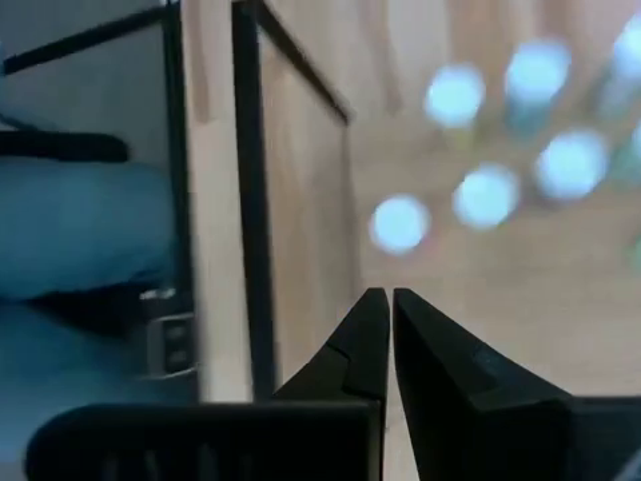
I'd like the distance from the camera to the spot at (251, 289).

15.0 cm

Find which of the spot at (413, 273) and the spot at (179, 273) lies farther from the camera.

The spot at (179, 273)

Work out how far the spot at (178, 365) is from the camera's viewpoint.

33.0 cm

